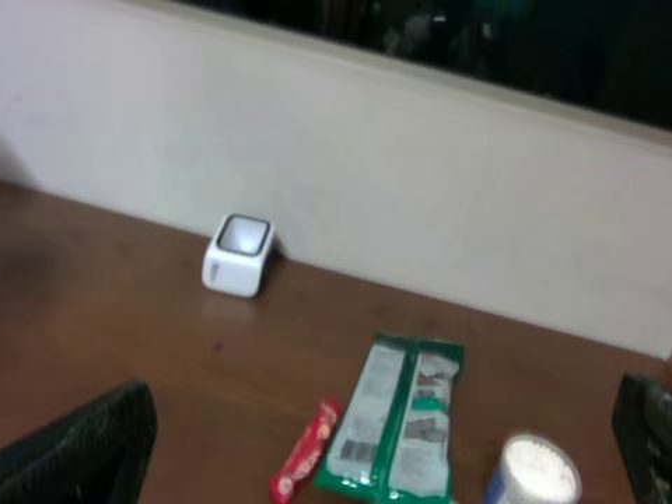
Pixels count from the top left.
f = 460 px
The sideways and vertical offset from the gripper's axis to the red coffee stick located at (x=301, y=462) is 8.2 cm left and 33.6 cm down.
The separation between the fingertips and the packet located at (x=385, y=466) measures 42.7 cm.
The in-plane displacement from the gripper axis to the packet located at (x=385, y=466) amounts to 0.8 cm right and 33.3 cm down.
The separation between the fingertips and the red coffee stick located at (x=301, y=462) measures 44.0 cm.
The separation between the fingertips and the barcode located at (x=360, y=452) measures 43.7 cm.
